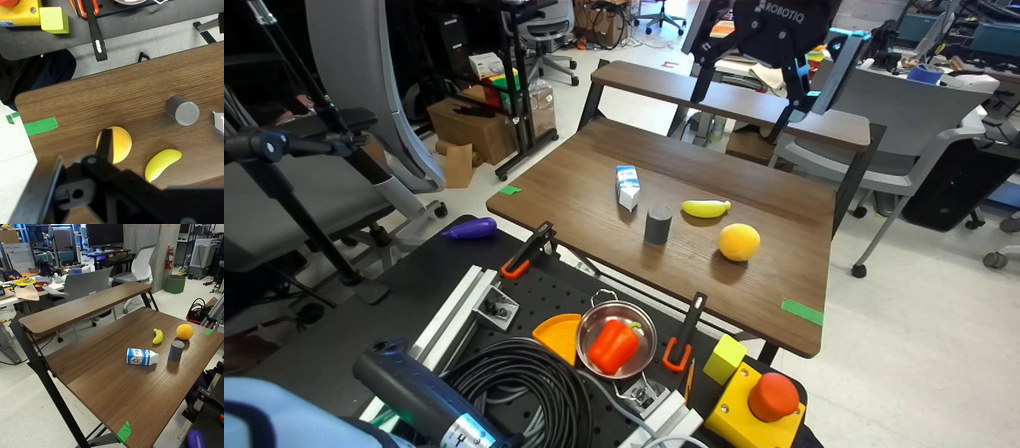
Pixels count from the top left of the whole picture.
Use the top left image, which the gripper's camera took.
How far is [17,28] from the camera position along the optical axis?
400 millimetres

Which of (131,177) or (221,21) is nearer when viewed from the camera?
(131,177)

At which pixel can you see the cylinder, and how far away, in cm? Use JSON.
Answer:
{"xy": [183, 110], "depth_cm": 38.6}

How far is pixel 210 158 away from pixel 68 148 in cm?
30.0

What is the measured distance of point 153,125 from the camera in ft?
1.490

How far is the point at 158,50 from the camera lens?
1144mm

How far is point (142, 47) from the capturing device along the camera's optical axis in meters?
1.141

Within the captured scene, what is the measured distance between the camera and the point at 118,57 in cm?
115.3

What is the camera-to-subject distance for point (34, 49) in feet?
1.343

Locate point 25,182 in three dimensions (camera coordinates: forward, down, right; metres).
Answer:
(1.300, 0.386, -0.465)

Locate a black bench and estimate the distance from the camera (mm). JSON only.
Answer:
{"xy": [138, 22], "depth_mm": 395}

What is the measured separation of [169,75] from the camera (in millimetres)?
429

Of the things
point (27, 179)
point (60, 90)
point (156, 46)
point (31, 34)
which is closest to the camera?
point (31, 34)

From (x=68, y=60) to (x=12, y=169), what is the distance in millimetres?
723

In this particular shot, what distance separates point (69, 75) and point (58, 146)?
495 mm

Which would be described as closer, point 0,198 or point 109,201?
point 109,201

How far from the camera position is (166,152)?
45.4 centimetres

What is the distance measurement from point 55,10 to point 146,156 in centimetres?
31.2

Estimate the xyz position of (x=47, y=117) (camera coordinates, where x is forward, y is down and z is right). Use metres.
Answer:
(0.450, 0.011, -0.121)
